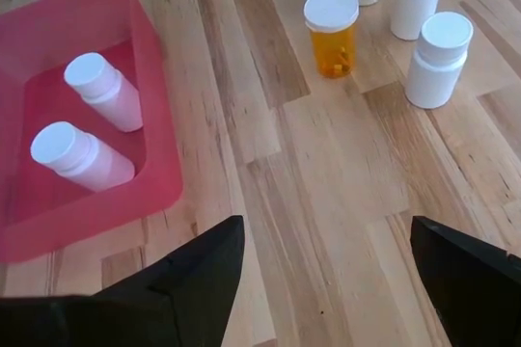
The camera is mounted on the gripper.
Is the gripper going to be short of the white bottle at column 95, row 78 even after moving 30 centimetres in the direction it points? nope
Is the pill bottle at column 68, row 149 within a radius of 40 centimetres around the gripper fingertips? yep
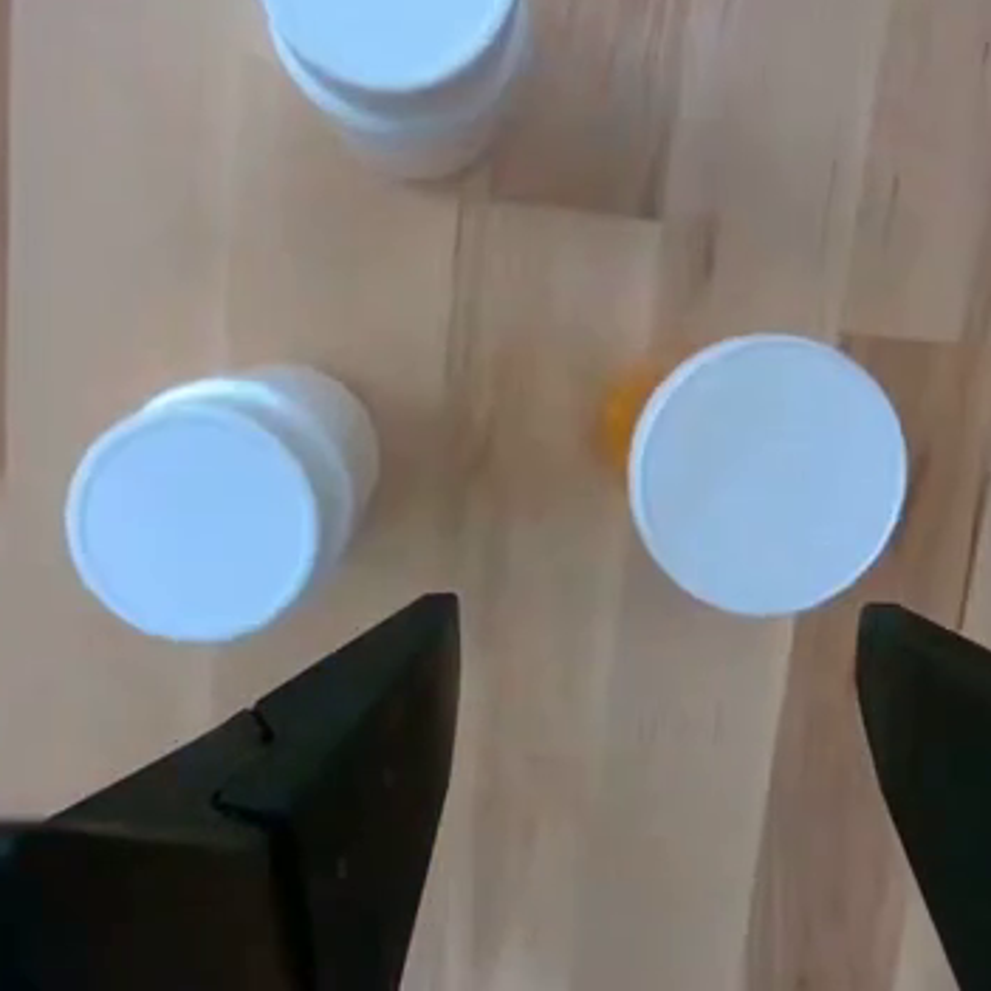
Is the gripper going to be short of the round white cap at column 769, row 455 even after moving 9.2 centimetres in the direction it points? nope
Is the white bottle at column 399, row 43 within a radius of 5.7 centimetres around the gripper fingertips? nope
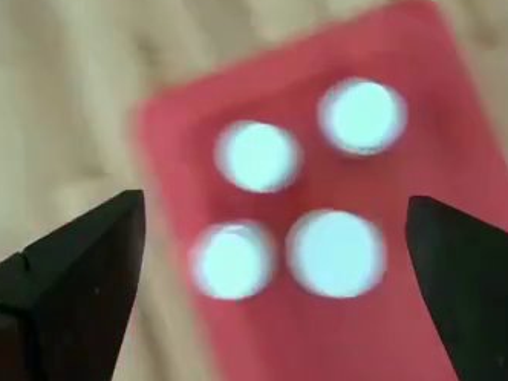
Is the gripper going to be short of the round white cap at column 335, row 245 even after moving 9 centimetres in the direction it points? yep
